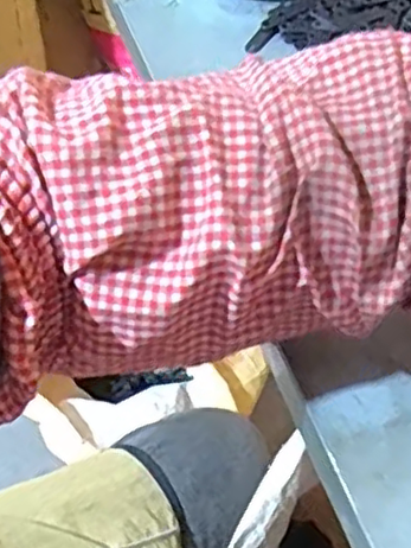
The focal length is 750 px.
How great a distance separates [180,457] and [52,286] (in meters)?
0.380

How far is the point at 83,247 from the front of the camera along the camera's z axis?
0.241m

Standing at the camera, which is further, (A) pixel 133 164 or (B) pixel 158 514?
(B) pixel 158 514

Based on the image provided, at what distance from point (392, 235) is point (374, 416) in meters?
0.105

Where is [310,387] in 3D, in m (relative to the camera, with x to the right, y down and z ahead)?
(0.048, 0.051, 0.336)

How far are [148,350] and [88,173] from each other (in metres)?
0.070

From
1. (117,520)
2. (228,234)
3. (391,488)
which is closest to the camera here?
(228,234)

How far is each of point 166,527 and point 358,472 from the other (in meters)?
0.282

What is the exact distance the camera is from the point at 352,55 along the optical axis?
27.2 cm

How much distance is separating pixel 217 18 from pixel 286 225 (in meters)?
0.275

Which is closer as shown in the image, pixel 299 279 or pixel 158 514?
pixel 299 279

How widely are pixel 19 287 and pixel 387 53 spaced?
0.502 feet

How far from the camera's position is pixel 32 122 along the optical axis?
0.239 meters

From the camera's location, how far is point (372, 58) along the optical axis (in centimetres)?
26.8

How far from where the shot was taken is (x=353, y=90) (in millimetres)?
266

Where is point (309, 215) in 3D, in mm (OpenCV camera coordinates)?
(36, -20, 256)

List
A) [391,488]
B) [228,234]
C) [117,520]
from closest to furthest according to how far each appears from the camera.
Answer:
[228,234] → [391,488] → [117,520]

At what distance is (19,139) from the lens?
0.799 ft

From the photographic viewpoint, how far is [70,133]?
24.3cm

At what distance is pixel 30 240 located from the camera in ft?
0.796

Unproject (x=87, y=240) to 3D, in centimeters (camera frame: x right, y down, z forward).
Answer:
(-3.7, -1.1, 24.0)

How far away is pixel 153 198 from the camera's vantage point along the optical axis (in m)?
0.241
